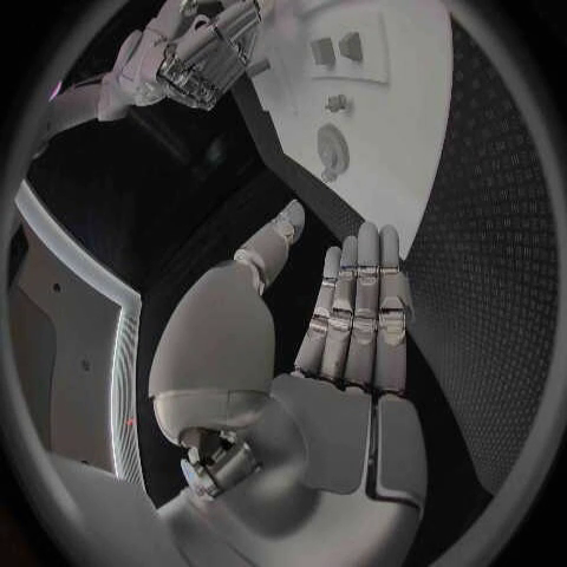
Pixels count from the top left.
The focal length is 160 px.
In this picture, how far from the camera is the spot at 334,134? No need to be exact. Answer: 5 in from the camera.
